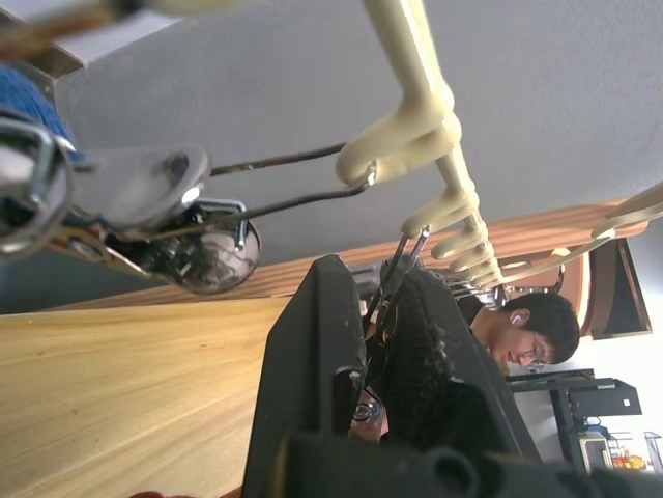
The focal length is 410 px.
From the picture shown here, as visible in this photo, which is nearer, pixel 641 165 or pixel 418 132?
pixel 418 132

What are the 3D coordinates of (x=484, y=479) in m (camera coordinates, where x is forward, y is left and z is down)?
(0.047, -0.018, 0.027)

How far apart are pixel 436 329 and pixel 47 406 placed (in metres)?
0.268

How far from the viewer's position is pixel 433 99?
7.9cm

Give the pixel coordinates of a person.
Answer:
(528,326)

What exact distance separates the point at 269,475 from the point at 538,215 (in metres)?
0.469

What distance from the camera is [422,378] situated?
67 millimetres

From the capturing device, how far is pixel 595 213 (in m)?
0.435

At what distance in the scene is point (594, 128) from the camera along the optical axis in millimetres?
438

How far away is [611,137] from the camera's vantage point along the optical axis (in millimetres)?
436

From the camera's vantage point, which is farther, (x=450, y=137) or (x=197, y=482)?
(x=197, y=482)

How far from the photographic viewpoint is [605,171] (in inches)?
17.59

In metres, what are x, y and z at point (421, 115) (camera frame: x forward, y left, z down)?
(0.080, -0.018, -0.027)

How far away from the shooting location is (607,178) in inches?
17.67

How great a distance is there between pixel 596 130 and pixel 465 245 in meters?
0.378

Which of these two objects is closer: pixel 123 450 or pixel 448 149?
pixel 448 149

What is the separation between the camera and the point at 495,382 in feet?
0.215

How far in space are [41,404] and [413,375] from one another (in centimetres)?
26.3
